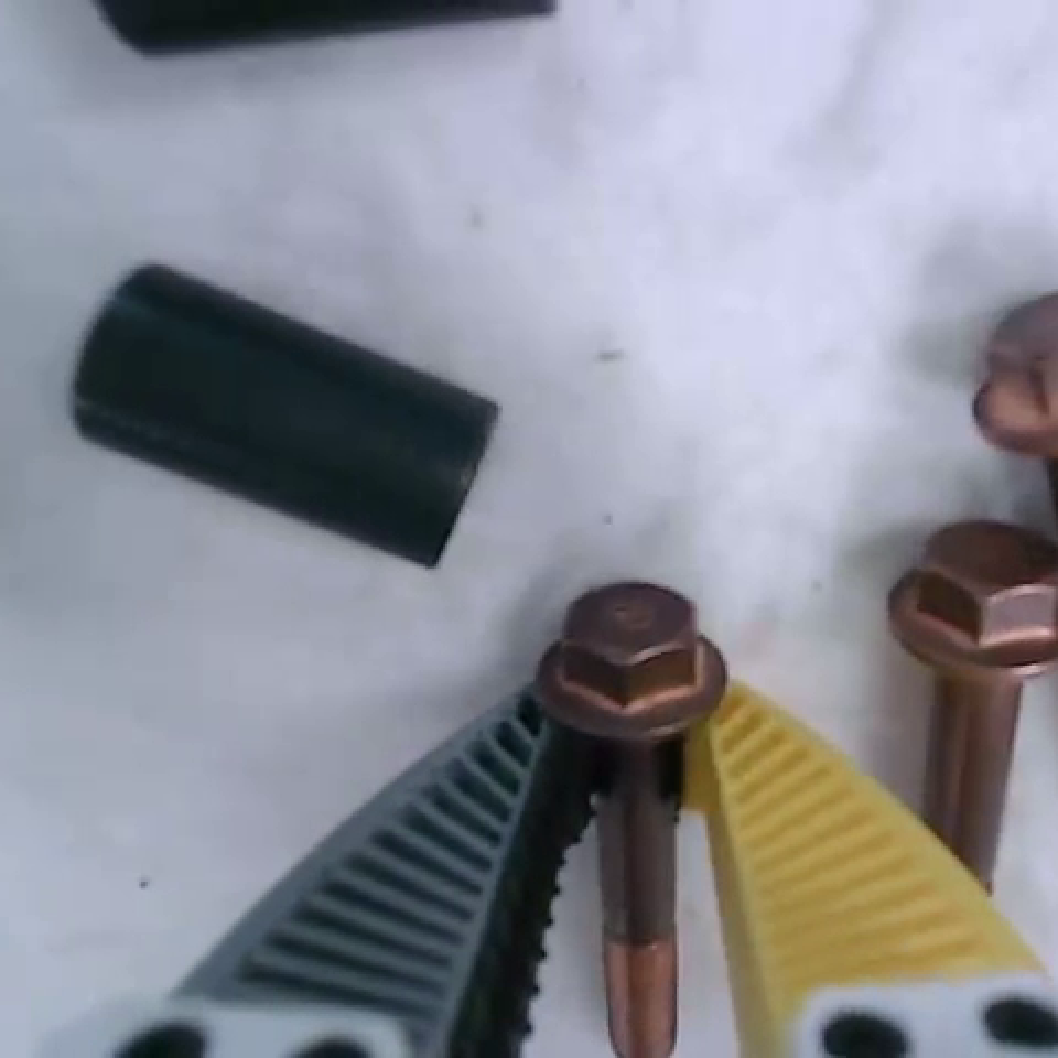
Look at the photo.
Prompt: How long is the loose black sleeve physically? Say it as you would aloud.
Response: Four centimetres.

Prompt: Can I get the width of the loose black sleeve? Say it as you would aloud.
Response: Two centimetres.

